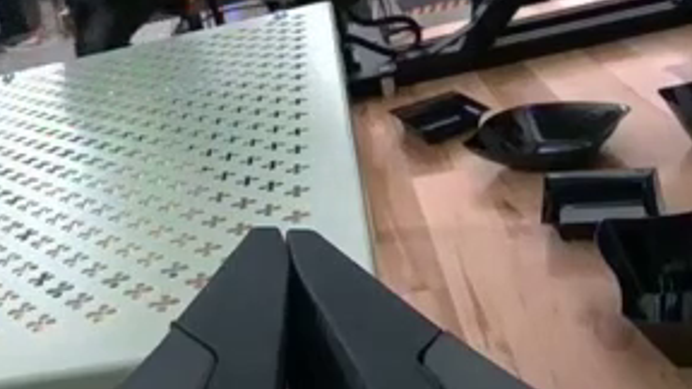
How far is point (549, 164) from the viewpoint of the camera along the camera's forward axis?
65.8 cm

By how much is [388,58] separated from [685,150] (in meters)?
0.380

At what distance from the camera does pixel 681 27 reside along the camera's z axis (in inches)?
36.24

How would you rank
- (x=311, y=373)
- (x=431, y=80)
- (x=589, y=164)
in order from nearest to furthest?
1. (x=311, y=373)
2. (x=589, y=164)
3. (x=431, y=80)

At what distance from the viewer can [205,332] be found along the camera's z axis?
7.4 cm

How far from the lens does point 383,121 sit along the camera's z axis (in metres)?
0.835

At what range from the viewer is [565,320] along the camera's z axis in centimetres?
47.9

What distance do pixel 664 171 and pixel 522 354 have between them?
0.795ft

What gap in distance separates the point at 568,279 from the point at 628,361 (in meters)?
0.084

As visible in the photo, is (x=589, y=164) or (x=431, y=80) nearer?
(x=589, y=164)

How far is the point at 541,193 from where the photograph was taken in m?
0.629

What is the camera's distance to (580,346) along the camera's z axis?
0.456 metres

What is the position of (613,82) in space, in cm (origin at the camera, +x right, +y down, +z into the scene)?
(25.9, -11.2, 80.9)

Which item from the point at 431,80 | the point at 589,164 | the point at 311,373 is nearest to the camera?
the point at 311,373

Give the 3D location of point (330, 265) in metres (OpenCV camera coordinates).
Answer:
(-0.002, 0.008, 0.094)

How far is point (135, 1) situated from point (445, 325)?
0.346 metres

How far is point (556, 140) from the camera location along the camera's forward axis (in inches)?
26.60

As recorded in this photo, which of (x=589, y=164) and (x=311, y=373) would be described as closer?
(x=311, y=373)

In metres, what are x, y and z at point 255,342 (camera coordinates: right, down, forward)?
(-0.008, 0.013, 0.072)

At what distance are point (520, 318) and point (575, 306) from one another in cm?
3.3

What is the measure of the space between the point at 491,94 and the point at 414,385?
808 millimetres

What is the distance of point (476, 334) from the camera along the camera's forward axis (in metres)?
0.482
